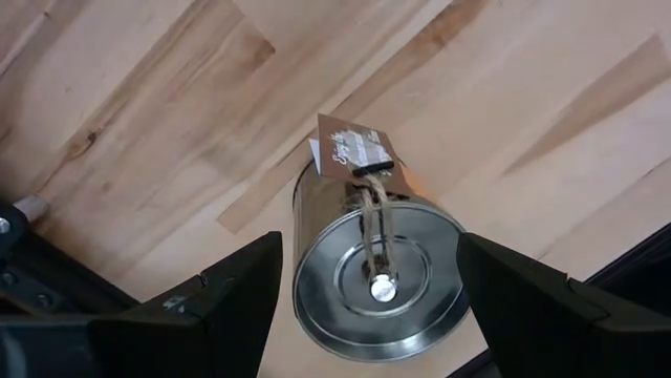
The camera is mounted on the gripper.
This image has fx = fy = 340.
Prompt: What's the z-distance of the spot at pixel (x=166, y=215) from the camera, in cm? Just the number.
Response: 22.4

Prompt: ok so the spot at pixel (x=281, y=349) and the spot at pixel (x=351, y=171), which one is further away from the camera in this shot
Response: spot at pixel (x=281, y=349)

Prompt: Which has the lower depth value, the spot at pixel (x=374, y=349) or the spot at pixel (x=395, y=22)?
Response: spot at pixel (x=374, y=349)

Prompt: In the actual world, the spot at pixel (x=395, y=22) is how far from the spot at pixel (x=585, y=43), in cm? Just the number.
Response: 13.0

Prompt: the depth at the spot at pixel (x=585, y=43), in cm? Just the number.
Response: 22.0

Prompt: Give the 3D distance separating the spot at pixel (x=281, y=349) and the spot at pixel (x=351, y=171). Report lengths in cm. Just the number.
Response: 21.2

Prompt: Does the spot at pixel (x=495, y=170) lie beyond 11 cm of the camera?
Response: yes

